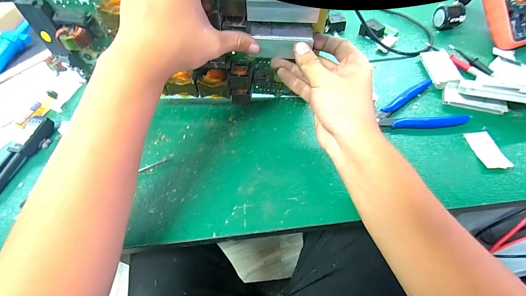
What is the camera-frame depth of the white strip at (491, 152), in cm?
30.4
